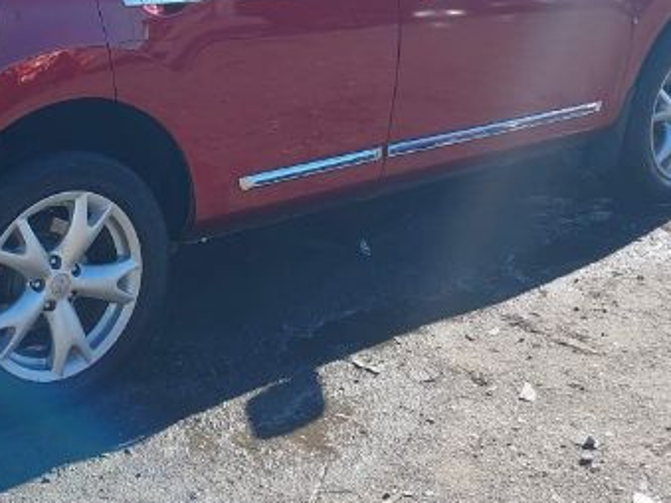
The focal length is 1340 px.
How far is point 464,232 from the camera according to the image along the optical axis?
5.56 meters

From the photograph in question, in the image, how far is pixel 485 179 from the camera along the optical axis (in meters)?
6.09

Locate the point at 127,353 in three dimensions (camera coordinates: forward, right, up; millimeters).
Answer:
(4041, -623, -308)

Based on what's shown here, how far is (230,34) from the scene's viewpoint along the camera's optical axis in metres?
3.94

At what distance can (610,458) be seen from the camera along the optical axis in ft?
13.0

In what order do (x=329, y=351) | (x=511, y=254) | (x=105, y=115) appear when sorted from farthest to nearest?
(x=511, y=254)
(x=329, y=351)
(x=105, y=115)

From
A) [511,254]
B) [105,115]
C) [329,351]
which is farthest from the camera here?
[511,254]

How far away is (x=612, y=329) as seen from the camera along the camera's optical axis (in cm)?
477

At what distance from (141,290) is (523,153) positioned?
1.84 metres

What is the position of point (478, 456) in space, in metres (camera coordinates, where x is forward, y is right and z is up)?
(3.90, 0.39, -0.56)

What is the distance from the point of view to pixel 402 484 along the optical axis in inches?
146

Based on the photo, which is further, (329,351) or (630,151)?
(630,151)

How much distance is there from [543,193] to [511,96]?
3.70 feet

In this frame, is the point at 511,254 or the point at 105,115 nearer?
the point at 105,115

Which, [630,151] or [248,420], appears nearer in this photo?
[248,420]

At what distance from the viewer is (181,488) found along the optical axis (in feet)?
11.8

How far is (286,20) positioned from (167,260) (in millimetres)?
816

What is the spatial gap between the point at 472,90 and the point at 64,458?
6.63 ft

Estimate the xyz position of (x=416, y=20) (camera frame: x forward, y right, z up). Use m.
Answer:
(4.52, 0.27, 0.77)

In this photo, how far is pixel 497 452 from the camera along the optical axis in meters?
3.93

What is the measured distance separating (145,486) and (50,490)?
251mm

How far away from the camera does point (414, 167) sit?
4.77 m

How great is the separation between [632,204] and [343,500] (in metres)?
2.70
